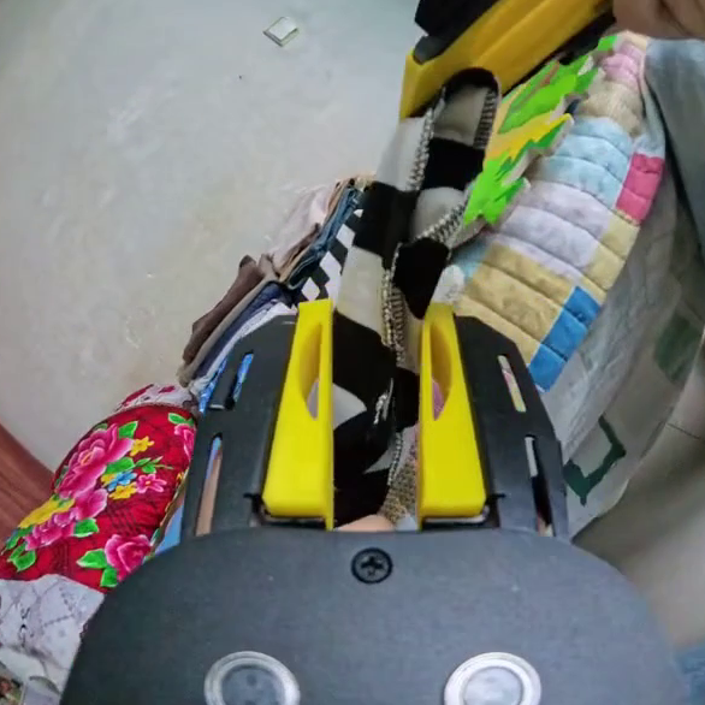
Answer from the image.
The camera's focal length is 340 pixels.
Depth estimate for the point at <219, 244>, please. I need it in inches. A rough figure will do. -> 47in
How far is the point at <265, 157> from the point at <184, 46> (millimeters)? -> 618mm
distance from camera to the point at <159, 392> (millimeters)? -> 1172mm
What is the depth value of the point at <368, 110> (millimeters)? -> 1134mm
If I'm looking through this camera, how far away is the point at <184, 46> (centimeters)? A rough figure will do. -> 89cm
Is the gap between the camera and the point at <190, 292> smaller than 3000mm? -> Yes
